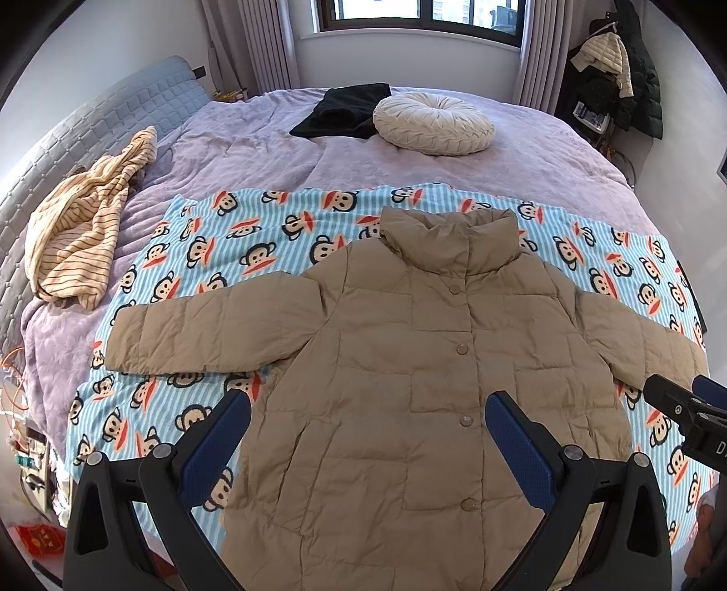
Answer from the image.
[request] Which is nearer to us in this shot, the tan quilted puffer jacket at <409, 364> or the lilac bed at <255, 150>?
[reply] the tan quilted puffer jacket
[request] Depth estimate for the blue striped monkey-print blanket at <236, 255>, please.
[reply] 51.5 cm
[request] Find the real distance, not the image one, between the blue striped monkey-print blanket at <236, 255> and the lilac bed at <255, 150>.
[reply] 53.2 cm
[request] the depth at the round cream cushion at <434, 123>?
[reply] 59.8 cm
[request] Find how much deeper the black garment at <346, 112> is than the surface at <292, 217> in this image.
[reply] 20.2 cm
